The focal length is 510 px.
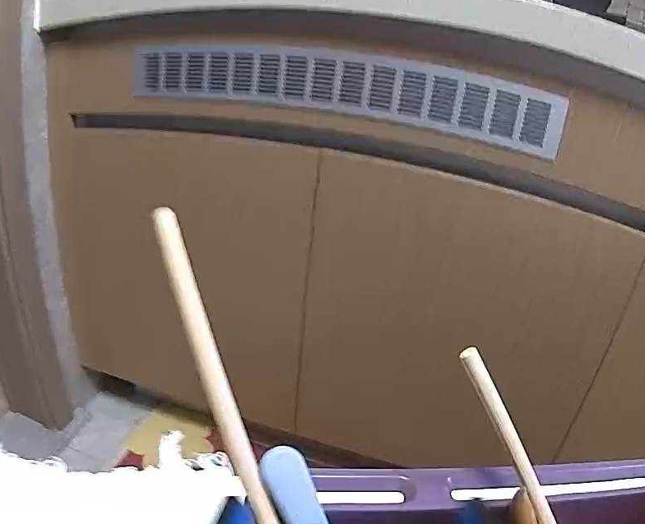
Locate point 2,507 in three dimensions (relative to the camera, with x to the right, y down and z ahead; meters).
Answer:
(-0.203, 0.136, 0.240)

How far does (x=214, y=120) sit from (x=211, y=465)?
1.752ft

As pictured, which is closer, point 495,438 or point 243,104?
point 243,104

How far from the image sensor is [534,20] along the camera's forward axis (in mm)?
494

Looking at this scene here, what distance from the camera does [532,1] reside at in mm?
487

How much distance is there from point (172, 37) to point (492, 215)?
20.11 inches

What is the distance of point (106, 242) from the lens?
2.807ft

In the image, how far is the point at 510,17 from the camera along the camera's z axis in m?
0.503

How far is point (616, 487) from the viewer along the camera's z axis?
168 mm

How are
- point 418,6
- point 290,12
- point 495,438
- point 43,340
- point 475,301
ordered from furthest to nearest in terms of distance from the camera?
point 43,340 → point 495,438 → point 475,301 → point 290,12 → point 418,6

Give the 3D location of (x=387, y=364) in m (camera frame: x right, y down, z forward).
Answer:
(0.100, 0.156, 0.763)

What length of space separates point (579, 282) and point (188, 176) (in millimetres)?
575

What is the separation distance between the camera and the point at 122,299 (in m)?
0.898

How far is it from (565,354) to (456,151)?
1.061ft

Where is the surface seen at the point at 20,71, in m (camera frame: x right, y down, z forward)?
(-0.497, -0.346, 0.698)

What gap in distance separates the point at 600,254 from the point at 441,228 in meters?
0.214

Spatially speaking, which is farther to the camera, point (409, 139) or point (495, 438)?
point (495, 438)

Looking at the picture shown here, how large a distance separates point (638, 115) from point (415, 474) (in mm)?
549

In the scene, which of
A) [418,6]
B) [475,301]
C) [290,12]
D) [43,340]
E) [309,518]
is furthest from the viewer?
[43,340]

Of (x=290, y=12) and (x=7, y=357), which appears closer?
(x=290, y=12)

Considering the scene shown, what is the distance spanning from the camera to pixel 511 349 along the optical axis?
68.1cm

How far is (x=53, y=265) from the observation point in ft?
2.925

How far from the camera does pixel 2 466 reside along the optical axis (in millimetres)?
267
